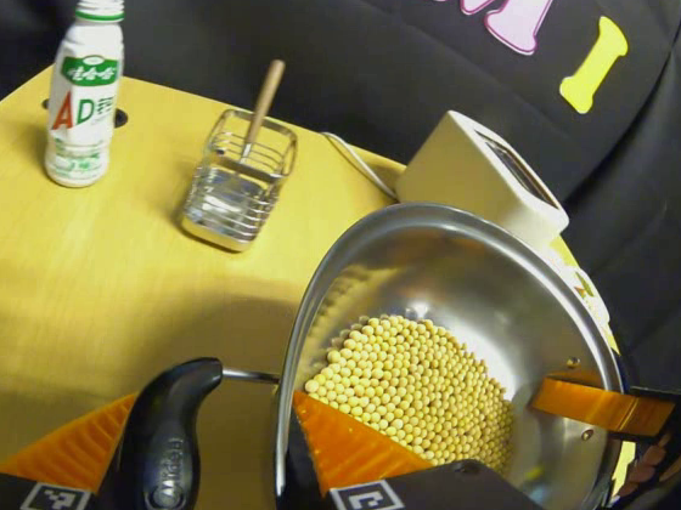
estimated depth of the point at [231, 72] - 58.0 centimeters.
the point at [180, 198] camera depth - 36.5 centimeters.
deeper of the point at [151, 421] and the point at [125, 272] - The point at [125, 272].
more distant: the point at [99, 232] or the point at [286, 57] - The point at [286, 57].
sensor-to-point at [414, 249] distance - 23.4 centimeters.
